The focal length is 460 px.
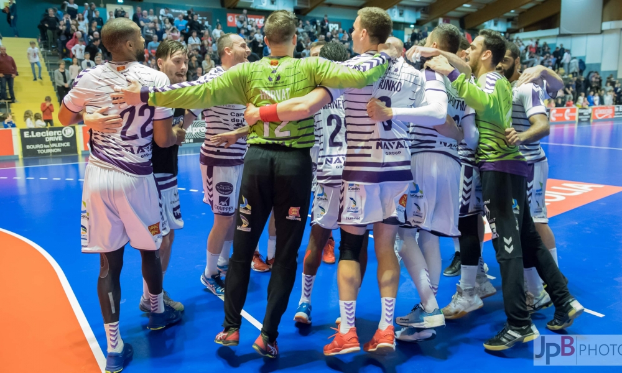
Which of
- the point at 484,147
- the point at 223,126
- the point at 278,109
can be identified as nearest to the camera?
the point at 278,109

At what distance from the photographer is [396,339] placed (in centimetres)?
365

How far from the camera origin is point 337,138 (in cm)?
430

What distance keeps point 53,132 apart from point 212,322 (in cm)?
1307

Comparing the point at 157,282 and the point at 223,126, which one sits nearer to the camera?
the point at 157,282

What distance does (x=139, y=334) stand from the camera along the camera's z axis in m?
3.81

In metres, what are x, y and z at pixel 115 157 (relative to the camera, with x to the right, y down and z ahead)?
(-1.39, -0.20, 3.29)

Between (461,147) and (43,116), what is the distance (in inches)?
634

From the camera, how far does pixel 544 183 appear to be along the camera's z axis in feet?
14.4

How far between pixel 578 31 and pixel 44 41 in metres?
34.8

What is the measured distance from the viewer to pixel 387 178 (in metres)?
3.28

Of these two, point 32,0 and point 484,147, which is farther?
point 32,0

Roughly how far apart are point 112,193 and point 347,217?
1657 mm

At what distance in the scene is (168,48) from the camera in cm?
409

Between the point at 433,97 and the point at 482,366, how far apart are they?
1.93 m

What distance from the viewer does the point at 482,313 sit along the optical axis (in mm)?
4145

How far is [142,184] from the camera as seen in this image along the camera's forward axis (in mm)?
3369

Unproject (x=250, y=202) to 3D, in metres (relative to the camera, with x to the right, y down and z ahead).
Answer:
(-0.42, 0.11, 3.23)

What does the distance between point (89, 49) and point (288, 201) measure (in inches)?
702

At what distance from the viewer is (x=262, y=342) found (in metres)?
3.23

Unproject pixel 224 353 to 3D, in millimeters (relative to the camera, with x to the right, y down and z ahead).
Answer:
(-653, 1258, 3492)

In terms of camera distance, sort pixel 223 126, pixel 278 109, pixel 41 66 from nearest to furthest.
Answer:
pixel 278 109, pixel 223 126, pixel 41 66
